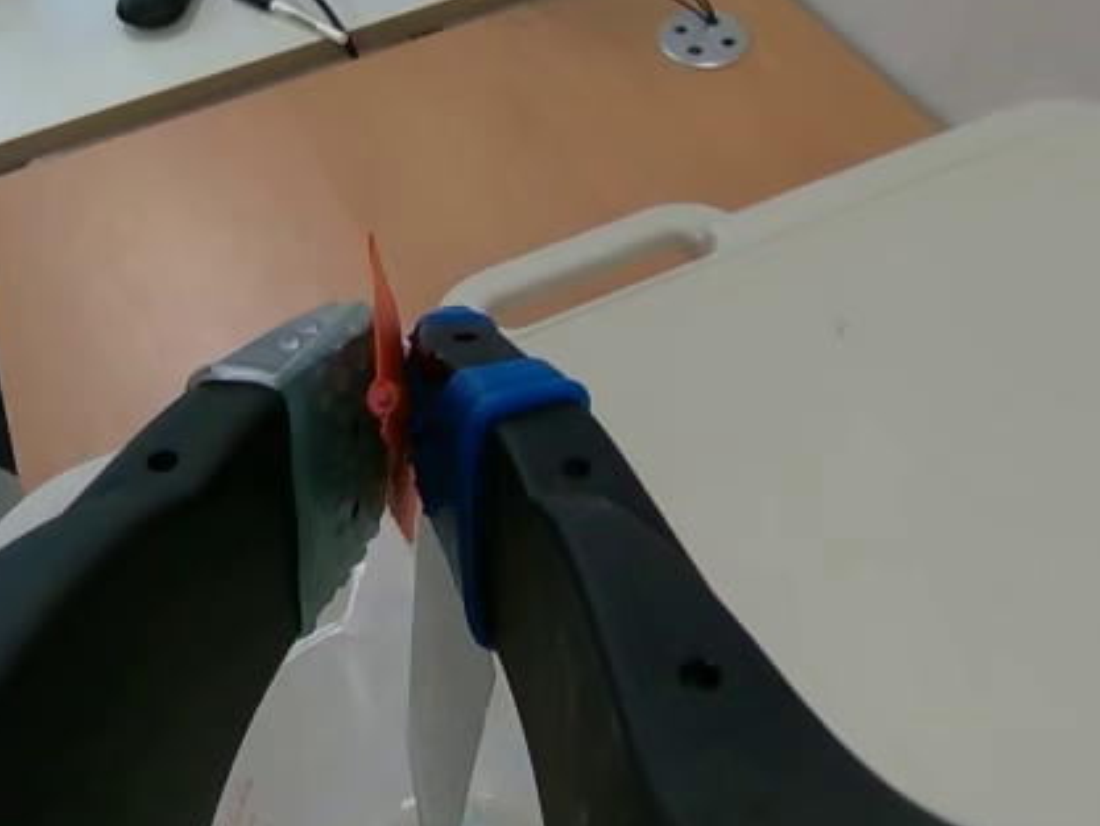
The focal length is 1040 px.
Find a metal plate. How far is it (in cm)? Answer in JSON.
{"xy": [700, 43], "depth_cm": 85.2}
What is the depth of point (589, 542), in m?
0.079
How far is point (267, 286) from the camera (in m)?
0.719
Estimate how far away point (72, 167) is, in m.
0.803
